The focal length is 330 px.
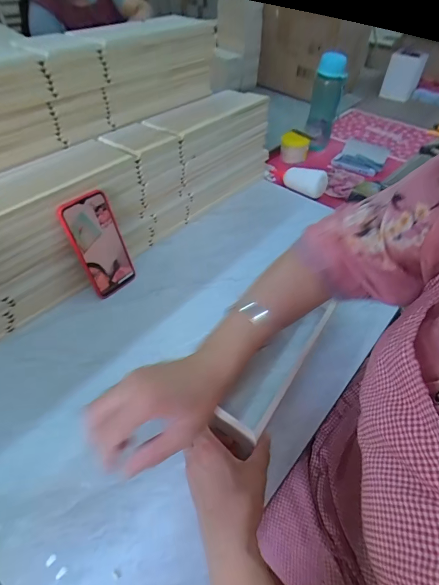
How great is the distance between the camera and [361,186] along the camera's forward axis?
0.77 m

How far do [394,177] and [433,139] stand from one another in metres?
0.32

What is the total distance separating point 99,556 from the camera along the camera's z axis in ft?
1.10

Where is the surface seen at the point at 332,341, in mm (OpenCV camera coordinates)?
(175, 75, 516)

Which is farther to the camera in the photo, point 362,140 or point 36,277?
point 362,140

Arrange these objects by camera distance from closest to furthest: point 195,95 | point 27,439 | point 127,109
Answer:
1. point 27,439
2. point 127,109
3. point 195,95

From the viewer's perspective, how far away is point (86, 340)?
50.3 centimetres

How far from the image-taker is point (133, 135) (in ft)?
2.08

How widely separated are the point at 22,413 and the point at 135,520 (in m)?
0.20

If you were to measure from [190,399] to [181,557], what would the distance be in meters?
0.18

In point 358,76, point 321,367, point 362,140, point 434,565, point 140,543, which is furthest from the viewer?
point 358,76

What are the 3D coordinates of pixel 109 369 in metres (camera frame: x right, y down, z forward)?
(-0.158, 0.110, 0.476)

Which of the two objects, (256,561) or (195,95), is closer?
(256,561)

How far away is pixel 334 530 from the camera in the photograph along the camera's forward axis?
39.5cm

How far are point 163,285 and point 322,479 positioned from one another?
1.246ft

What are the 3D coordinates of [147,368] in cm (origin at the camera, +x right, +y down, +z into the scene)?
(-6.9, 7.3, 32.2)

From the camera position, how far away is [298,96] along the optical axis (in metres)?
1.34

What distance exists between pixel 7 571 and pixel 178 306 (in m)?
0.37

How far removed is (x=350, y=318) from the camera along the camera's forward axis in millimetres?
540

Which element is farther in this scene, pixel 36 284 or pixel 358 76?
pixel 358 76

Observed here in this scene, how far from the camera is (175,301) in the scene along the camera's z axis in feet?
1.86

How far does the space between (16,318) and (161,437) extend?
1.140ft

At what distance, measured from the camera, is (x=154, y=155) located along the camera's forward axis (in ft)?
1.82
